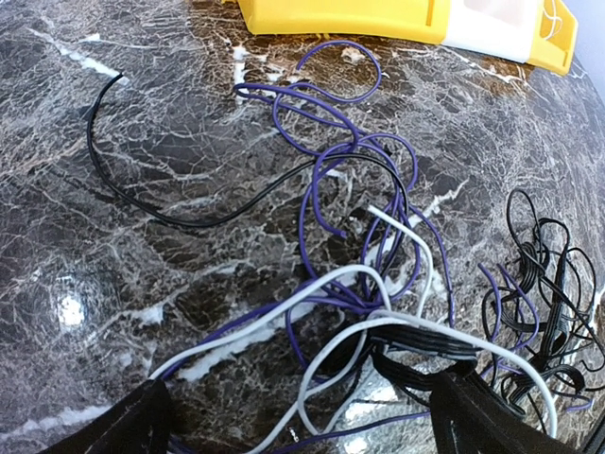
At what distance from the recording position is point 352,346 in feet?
0.38

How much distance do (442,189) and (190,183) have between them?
0.13 metres

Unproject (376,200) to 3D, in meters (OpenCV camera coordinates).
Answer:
(0.038, -0.012, 0.145)

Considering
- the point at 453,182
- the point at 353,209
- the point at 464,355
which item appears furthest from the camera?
the point at 453,182

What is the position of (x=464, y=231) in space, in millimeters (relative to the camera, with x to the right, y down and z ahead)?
(91, 2, 158)

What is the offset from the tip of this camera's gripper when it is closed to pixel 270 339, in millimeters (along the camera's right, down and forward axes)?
(-11, -13, 22)

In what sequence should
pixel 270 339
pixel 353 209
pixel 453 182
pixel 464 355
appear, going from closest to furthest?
pixel 464 355, pixel 270 339, pixel 353 209, pixel 453 182

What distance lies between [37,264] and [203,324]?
0.226 feet

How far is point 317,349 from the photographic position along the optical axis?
119mm

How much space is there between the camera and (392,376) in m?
0.10

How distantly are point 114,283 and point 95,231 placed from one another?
0.02m

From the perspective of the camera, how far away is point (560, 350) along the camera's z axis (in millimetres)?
133

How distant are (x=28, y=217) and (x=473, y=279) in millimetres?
207

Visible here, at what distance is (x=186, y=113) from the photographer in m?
0.13

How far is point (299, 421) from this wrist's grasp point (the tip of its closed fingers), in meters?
0.03

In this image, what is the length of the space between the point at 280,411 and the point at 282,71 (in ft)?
0.50

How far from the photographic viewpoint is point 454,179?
0.17 m

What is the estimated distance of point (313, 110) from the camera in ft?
0.49

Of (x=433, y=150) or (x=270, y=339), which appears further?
(x=433, y=150)

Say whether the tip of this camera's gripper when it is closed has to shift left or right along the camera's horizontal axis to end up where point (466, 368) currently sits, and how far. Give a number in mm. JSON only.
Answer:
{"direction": "right", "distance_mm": 51}

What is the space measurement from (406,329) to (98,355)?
4.20 inches

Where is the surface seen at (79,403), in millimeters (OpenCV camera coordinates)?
(-77, 63, 87)

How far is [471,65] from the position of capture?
212 mm

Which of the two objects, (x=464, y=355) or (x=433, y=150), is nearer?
(x=464, y=355)

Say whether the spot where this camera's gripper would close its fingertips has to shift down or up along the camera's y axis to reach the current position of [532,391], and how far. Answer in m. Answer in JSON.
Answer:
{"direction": "down", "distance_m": 0.048}

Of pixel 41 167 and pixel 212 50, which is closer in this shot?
pixel 41 167

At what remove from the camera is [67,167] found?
0.11 m
